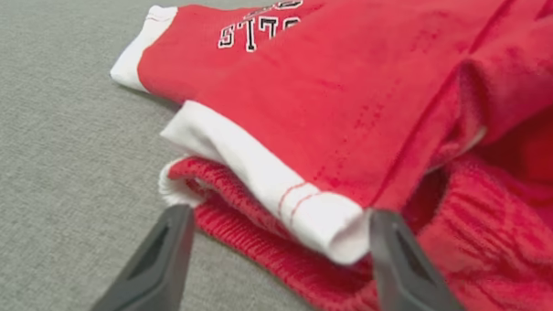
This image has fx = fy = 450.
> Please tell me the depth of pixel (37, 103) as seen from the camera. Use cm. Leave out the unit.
23.5
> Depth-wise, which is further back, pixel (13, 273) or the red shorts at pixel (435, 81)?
pixel (13, 273)
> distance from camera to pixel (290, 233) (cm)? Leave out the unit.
11.6
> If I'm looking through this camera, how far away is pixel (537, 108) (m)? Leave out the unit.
0.091
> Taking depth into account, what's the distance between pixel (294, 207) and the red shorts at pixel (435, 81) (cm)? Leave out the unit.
4.4
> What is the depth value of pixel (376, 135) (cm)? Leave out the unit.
10.8
